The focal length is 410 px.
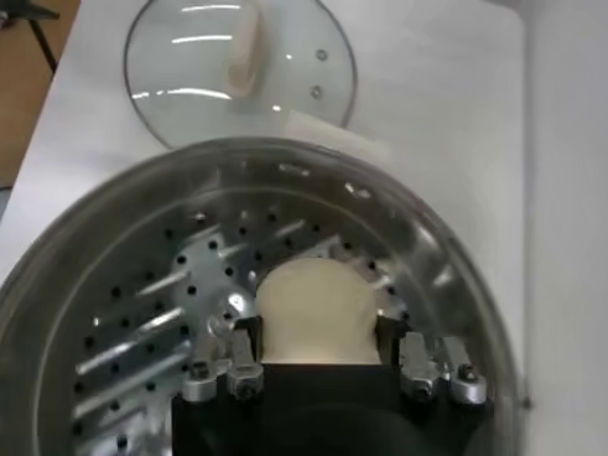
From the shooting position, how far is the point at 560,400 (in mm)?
411

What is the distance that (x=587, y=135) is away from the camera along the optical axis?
0.460 meters

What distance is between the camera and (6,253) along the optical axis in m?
0.417

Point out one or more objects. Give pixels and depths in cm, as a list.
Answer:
- steamer (121, 310): 28.2 cm

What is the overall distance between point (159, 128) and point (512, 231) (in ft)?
1.483

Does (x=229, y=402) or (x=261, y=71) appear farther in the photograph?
(x=261, y=71)

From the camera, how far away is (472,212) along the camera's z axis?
51.2 cm

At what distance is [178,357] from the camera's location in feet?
0.915

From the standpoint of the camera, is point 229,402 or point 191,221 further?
point 191,221

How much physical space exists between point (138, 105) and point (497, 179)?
0.459 metres

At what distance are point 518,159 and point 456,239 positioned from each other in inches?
14.17

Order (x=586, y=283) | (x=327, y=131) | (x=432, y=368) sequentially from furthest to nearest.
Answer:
1. (x=586, y=283)
2. (x=327, y=131)
3. (x=432, y=368)

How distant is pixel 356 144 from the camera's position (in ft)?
0.950

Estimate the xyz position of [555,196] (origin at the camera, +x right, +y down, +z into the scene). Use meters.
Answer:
(0.304, -0.038, 0.489)

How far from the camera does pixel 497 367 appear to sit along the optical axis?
0.238 metres

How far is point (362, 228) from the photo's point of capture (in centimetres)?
31.7

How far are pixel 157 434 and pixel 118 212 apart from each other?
0.148 m

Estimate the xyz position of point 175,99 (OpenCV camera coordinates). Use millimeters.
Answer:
(-155, -154, 484)
